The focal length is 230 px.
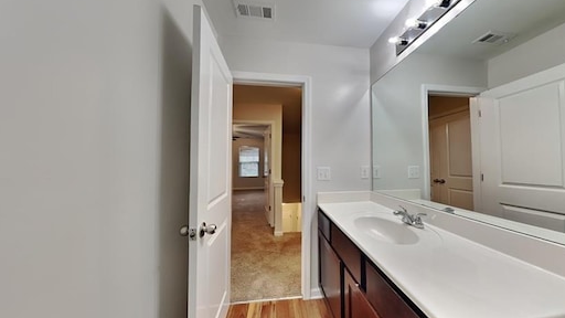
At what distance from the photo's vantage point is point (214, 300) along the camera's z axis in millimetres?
1424

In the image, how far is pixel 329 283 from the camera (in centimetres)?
162

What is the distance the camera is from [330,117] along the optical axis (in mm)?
2048

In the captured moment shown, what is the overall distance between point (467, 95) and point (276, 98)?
274 centimetres

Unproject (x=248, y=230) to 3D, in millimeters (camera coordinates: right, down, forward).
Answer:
(-552, 1236, 3997)

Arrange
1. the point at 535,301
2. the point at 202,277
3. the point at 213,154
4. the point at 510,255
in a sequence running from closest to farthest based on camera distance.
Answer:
1. the point at 535,301
2. the point at 510,255
3. the point at 202,277
4. the point at 213,154

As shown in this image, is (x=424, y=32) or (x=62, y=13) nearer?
(x=62, y=13)

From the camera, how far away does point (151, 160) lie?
101 centimetres

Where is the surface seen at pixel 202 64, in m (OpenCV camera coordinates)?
(-0.37, -0.44, 1.13)

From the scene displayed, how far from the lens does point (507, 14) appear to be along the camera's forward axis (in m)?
0.97

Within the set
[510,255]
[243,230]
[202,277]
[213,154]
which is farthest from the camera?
[243,230]

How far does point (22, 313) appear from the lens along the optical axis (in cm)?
49

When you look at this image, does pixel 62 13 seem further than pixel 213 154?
No

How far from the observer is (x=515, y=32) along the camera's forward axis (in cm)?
94

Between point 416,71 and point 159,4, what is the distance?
5.10ft

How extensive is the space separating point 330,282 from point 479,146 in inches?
48.9

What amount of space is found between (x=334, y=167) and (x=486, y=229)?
46.9 inches

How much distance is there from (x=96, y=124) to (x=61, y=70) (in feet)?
0.50

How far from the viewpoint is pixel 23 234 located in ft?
1.66

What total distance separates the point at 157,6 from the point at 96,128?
67cm

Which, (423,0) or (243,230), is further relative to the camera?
(243,230)

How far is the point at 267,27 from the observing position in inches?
72.7

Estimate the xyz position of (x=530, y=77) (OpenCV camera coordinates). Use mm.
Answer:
(1005, -326, 871)
